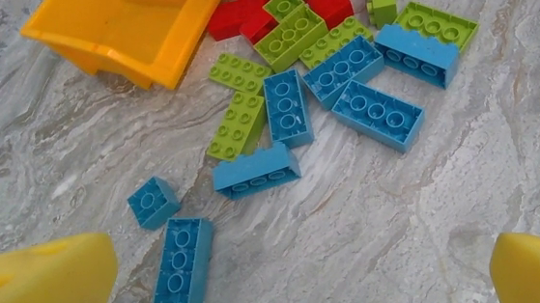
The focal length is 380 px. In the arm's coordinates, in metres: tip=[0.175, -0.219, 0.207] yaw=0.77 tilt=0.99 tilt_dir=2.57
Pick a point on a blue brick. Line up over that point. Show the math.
Blue brick: at (376, 114)
Where the gripper would land: (397, 295)
Error right in the picture ≈ 0.002 m
Error up in the picture ≈ 0.129 m
Picture right, in the arm's axes = (cos(yaw), sin(yaw)) = (cos(0.77), sin(0.77)) = (0.718, 0.696)
Picture up, in the arm's axes = (-sin(yaw), cos(yaw)) = (-0.696, 0.718)
Move = error right × picture right + error up × picture up = 0.002 × (0.718, 0.696) + 0.129 × (-0.696, 0.718) = (-0.088, 0.094) m
Target = tip + move = (0.175, -0.219) + (-0.088, 0.094) = (0.087, -0.125) m
Distance to move = √((-0.088)² + 0.094²) = 0.129 m
Lined up already (within 0.02 m)? 0.129 ≥ 0.02, so no
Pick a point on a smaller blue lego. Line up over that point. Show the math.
Smaller blue lego: at (153, 203)
Where the gripper would land: (397, 295)
Error right in the picture ≈ -0.189 m
Error up in the picture ≈ 0.071 m
Picture right, in the arm's axes = (cos(yaw), sin(yaw)) = (cos(0.77), sin(0.77)) = (0.718, 0.696)
Picture up, in the arm's axes = (-sin(yaw), cos(yaw)) = (-0.696, 0.718)
Move = error right × picture right + error up × picture up = -0.189 × (0.718, 0.696) + 0.071 × (-0.696, 0.718) = (-0.185, -0.081) m
Target = tip + move = (0.175, -0.219) + (-0.185, -0.081) = (-0.010, -0.300) m
Distance to move = √((-0.185)² + (-0.081)²) = 0.202 m
Lined up already (within 0.02 m)? 0.202 ≥ 0.02, so no
